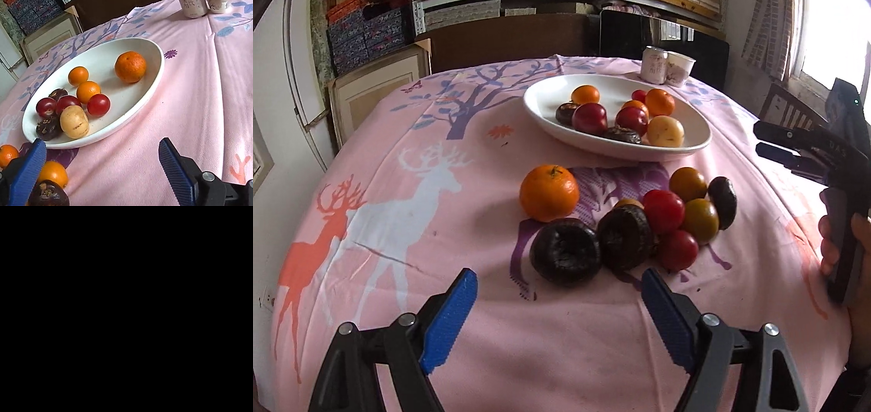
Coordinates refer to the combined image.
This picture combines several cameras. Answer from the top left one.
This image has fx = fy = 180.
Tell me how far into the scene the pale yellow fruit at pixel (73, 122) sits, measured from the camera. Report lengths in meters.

0.199 m

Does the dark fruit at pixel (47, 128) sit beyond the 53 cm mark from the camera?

nope

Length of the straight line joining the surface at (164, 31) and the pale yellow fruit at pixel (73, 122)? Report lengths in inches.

11.5 in

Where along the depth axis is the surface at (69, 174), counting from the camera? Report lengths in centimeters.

19.9 cm

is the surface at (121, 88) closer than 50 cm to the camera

yep

